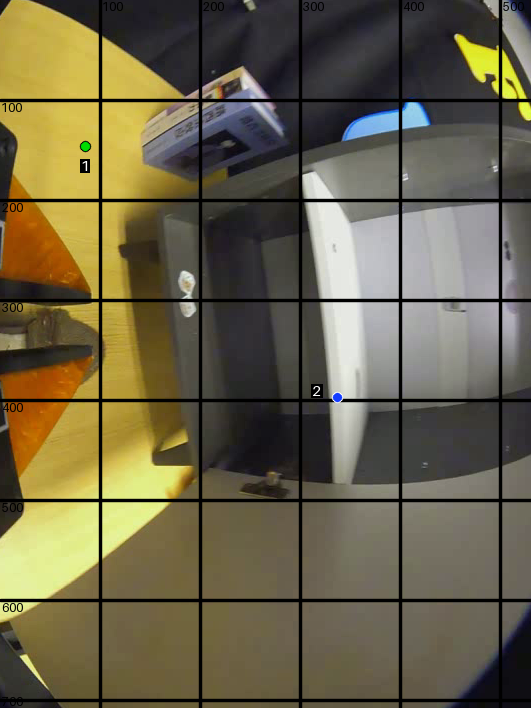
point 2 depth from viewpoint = 335 mm
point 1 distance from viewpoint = 337 mm
